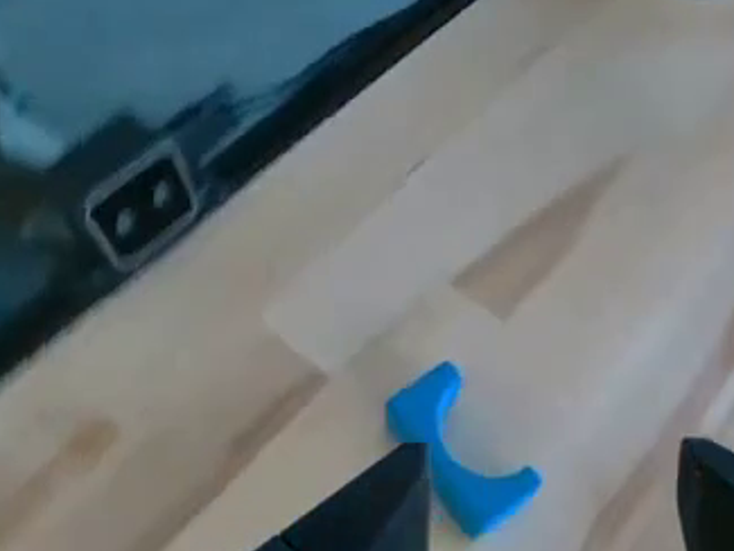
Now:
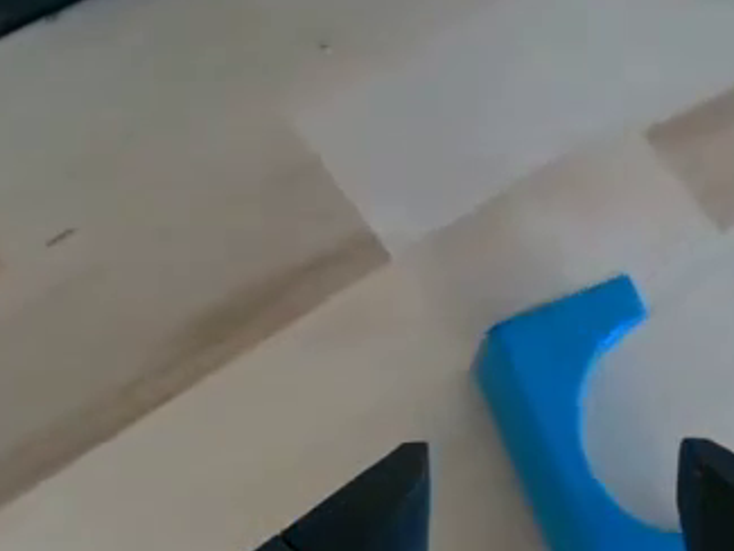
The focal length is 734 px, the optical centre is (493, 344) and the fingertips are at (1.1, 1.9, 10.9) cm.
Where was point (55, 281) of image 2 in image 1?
[150, 437]
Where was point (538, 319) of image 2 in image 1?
[409, 392]
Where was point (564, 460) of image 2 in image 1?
[440, 459]
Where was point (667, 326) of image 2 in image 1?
[482, 381]
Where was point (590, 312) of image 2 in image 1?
[435, 383]
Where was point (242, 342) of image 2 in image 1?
[260, 443]
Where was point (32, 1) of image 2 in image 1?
[102, 288]
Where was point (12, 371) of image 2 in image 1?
[138, 491]
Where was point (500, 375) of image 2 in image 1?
[397, 426]
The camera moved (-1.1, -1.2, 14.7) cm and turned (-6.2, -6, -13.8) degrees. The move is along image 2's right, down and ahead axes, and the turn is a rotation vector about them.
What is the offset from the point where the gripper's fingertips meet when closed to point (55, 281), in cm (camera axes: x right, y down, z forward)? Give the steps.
Match in image 1: (150, 437)
Lens distortion: small
Without the rotation = (150, 437) rotated by (6.2, 6, 13.8) degrees = (237, 284)
Parallax in x = 237 - 55 = 182 px
Pixels from centre = 237 - 493 = -256 px
Depth = (focal length · move right - pixels from centre · move ahead) / parallax = (734 · (-1.1) - (-256) · 14.7) / 182 = (-807.4 - (-3763.2)) / 182 = 2955.8 / 182 = 16.2 cm
Right of the camera = (x - centre x) · depth / focal length = (55 - 493) · 16.2 / 734 = -9.7 cm
Down from the camera = (y - centre y) · depth / focal length = (281 - 344) · 16.2 / 734 = -1.4 cm
Offset = (right, down, depth) - fingertips = (-9.7, -1.4, 16.2) - (1.1, 1.9, 10.9) = (-10.8, -3.3, 5.3) cm
If I closed now, would that point be between the fingertips? no
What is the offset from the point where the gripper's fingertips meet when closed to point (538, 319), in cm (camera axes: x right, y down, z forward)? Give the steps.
Match in image 1: (409, 392)
Lens distortion: small
Without the rotation = (409, 392) rotated by (6.2, 6, 13.8) degrees = (486, 301)
Parallax in x = 486 - 538 = -52 px
Pixels from centre = 486 - 493 = -7 px
Depth = (focal length · move right - pixels from centre · move ahead) / parallax = (734 · (-1.1) - (-7) · 14.7) / (-52) = (-807.4 - (-102.9)) / (-52) = -704.5 / (-52) = 13.5 cm
Right of the camera = (x - centre x) · depth / focal length = (538 - 493) · 13.5 / 734 = 0.8 cm
Down from the camera = (y - centre y) · depth / focal length = (319 - 344) · 13.5 / 734 = -0.5 cm
Offset = (right, down, depth) - fingertips = (0.8, -0.5, 13.5) - (1.1, 1.9, 10.9) = (-0.3, -2.4, 2.6) cm
If I closed now, would that point be between the fingertips? no
